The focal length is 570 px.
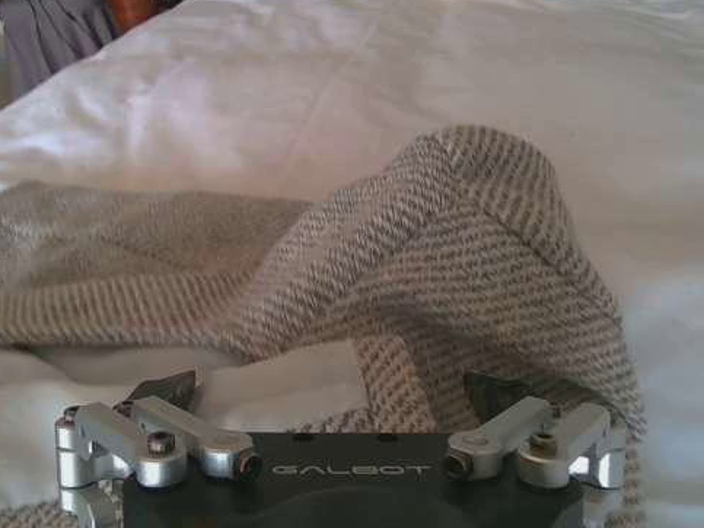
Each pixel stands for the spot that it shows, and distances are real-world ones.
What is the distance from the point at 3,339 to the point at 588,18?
75.4 cm

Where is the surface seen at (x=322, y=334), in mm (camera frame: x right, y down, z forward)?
(-13, 30, 245)

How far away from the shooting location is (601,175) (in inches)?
16.94

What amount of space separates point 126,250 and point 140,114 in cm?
27.9

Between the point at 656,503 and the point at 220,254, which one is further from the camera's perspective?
the point at 220,254

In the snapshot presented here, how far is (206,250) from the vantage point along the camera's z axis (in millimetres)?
365

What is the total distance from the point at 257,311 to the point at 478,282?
9.8 centimetres

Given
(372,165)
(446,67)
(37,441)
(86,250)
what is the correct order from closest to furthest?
1. (37,441)
2. (86,250)
3. (372,165)
4. (446,67)

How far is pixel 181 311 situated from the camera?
0.280 meters

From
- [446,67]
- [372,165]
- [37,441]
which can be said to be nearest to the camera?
[37,441]

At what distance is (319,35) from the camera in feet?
2.430

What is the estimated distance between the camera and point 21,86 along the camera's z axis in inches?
97.15

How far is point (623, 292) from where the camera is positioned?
332mm

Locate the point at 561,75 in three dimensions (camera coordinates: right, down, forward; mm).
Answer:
(208, -189, 582)

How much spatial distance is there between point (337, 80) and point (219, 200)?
0.257 meters

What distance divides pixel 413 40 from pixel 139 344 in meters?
0.561

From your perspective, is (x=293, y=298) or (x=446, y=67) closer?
(x=293, y=298)

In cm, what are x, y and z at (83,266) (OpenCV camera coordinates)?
(-16.7, 0.1, 34.2)

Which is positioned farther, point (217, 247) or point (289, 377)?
point (217, 247)

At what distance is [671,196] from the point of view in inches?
15.84

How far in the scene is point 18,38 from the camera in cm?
235.1

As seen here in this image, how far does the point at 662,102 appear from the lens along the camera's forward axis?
1.678ft

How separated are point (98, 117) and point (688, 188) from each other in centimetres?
54.3
